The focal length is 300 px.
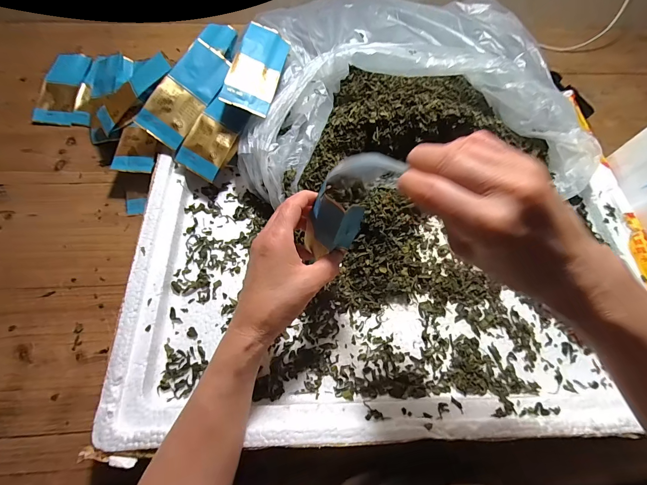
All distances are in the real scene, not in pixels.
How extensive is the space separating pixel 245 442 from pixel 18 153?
0.51m

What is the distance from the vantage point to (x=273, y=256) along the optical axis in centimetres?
25.7

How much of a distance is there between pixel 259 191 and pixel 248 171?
2.7 cm

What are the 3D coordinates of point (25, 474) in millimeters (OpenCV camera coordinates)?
(-287, 223, 292)

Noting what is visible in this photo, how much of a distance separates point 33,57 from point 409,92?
0.64 metres

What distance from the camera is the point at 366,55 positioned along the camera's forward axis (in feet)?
1.21

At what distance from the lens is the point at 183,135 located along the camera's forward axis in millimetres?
377

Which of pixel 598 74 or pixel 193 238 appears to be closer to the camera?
pixel 193 238

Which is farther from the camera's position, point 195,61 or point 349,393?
point 195,61

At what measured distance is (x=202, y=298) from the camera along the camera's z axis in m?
0.34

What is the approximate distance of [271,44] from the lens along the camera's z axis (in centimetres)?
38.3

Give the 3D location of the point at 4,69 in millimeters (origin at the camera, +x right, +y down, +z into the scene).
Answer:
(-536, -291, 509)

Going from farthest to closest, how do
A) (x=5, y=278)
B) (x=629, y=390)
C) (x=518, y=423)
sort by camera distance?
(x=5, y=278) → (x=518, y=423) → (x=629, y=390)

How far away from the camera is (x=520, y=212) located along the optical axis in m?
0.15

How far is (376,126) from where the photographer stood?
0.39 meters

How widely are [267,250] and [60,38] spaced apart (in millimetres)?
630

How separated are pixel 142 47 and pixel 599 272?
71.5 cm

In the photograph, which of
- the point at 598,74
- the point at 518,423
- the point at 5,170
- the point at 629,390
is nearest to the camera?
the point at 629,390

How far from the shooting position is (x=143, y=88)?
394mm

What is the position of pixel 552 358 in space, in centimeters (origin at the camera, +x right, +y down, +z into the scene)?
(25.5, 12.9, 33.8)

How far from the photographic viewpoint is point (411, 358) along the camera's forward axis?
0.33 m

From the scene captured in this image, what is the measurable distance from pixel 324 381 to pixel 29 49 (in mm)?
735

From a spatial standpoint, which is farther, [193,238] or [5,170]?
[5,170]
